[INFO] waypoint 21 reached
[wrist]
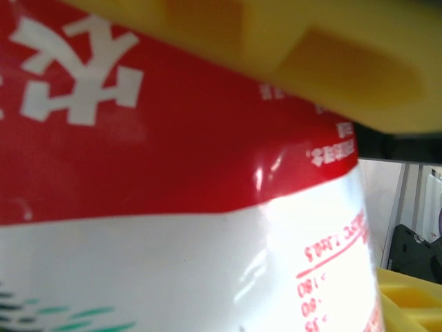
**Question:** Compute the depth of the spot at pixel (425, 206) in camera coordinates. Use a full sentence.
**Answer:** The depth at the spot at pixel (425, 206) is 19 inches.

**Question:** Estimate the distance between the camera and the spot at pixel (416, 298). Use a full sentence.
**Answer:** From where the picture was taken, the spot at pixel (416, 298) is about 3 inches away.

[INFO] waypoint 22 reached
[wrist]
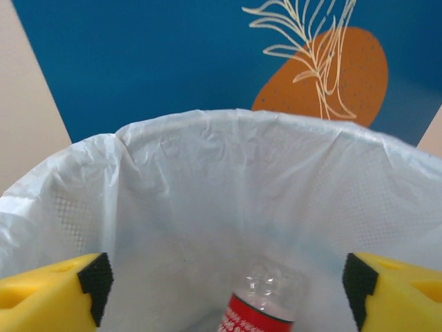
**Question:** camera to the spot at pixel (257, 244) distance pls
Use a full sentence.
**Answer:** Looking through the camera, the spot at pixel (257, 244) is about 10 inches away.

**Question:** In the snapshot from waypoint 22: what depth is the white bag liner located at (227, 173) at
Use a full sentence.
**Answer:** The white bag liner located at (227, 173) has a depth from the camera of 8 inches.

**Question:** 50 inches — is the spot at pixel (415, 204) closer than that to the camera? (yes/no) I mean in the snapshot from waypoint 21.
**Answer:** yes

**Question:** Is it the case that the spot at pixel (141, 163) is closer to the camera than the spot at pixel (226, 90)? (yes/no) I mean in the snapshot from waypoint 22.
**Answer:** yes

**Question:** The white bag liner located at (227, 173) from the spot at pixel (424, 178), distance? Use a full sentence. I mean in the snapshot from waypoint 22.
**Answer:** The Euclidean distance from the white bag liner located at (227, 173) to the spot at pixel (424, 178) measures 5 inches.

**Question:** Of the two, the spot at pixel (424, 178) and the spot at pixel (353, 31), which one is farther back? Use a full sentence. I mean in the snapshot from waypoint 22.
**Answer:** Between the spot at pixel (424, 178) and the spot at pixel (353, 31), the more distant from the lens is the spot at pixel (353, 31).

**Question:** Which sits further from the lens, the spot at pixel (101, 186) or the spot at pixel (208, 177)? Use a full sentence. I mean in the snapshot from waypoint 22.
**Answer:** Of the spot at pixel (208, 177) and the spot at pixel (101, 186), the camera is farther from the spot at pixel (208, 177).

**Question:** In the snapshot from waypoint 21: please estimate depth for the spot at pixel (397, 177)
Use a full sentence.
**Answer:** Along the camera's viewing axis, the spot at pixel (397, 177) is 20 inches out.

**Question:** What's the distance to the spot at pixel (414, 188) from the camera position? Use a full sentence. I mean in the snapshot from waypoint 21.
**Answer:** The camera sees the spot at pixel (414, 188) at a depth of 20 inches.

